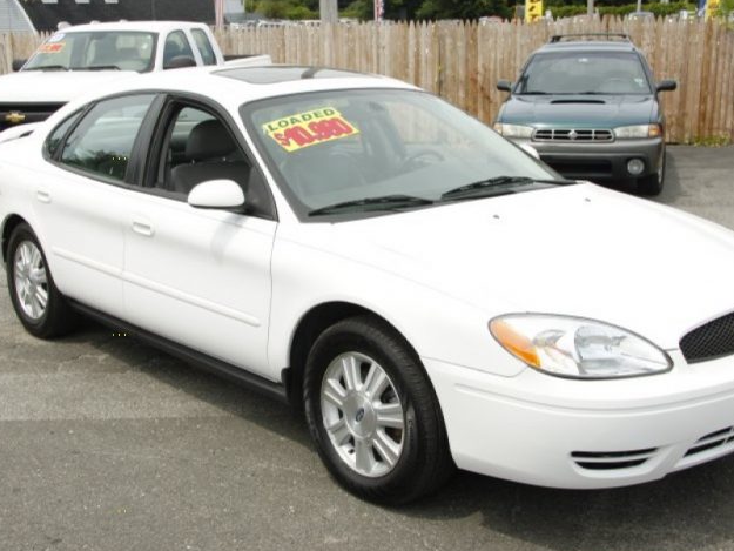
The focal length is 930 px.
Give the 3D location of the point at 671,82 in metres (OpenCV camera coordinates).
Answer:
(3.75, -2.37, 11.55)

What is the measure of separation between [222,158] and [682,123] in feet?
40.8

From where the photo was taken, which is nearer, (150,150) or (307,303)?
(307,303)

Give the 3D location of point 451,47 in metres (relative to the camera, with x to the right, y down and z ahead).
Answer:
(1.43, -3.85, 15.77)

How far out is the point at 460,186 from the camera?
14.4 ft

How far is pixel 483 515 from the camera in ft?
12.1

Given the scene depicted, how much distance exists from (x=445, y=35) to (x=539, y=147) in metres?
6.33

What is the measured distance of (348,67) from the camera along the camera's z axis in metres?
16.2

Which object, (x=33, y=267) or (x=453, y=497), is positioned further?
(x=33, y=267)

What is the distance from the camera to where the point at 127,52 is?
37.6ft

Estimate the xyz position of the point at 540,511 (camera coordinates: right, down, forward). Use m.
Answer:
(0.69, 0.94, 3.71)

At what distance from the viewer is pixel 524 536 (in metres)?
3.53

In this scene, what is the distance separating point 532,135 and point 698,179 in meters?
3.09

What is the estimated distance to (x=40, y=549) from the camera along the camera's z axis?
11.4ft

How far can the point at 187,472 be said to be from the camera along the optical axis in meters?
4.10

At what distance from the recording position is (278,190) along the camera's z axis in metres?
4.09

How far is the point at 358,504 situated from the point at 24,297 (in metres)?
3.16

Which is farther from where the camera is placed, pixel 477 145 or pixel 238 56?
pixel 238 56

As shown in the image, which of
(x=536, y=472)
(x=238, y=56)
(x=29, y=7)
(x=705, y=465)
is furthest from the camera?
(x=29, y=7)

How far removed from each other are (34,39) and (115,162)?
1466 cm

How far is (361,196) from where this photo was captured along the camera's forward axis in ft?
13.6

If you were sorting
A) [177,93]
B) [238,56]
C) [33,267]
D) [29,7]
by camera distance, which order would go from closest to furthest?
[177,93]
[33,267]
[238,56]
[29,7]

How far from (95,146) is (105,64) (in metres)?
6.58
